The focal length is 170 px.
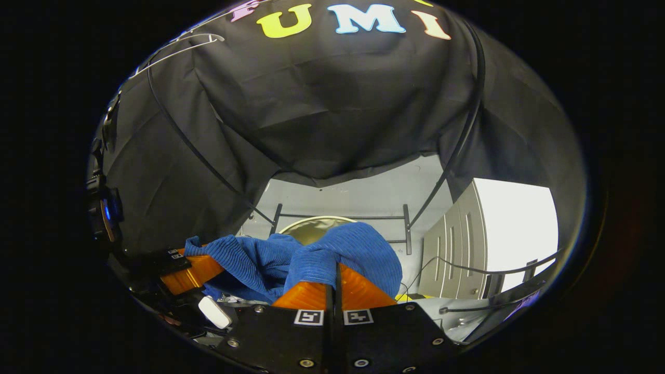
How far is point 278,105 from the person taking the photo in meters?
0.726

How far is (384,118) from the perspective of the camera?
2.623 ft

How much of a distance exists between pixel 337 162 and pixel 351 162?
9.2cm

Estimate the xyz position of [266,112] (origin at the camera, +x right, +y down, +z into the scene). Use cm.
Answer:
(-36.1, -48.0, 75.7)

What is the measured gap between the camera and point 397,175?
1063 millimetres

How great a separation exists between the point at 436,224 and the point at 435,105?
0.746m

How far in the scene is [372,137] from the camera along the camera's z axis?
89.4cm

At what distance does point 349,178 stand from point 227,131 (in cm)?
84.5

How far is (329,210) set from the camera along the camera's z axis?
3.348 feet

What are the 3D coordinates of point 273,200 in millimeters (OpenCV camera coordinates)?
(-425, 73, 1124)

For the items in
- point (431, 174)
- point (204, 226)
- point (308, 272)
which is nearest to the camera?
point (308, 272)

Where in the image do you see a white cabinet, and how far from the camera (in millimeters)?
(467, 249), 316 millimeters

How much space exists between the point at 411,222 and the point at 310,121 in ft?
2.659

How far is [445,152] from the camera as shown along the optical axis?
3.107 feet

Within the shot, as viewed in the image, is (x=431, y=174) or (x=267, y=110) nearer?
(x=267, y=110)

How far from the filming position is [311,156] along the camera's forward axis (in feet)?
3.302

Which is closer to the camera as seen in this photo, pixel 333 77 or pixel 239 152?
pixel 333 77

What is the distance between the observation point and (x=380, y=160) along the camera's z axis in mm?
1029
